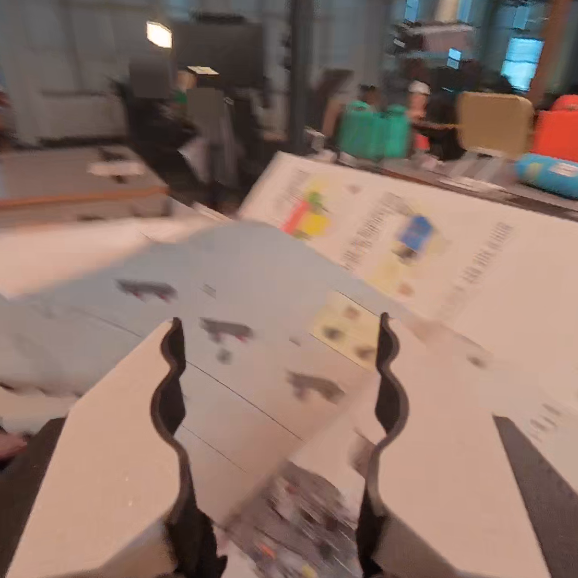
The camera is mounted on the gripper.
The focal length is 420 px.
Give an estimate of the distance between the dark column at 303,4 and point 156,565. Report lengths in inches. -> Straight line: 39.3 inches.
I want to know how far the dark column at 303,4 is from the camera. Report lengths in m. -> 0.887 metres.
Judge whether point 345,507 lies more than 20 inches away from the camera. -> No.
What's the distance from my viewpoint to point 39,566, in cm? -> It's about 5.5 centimetres away.
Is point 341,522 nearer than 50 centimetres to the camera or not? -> Yes.
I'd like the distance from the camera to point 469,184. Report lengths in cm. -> About 190.8 centimetres from the camera.
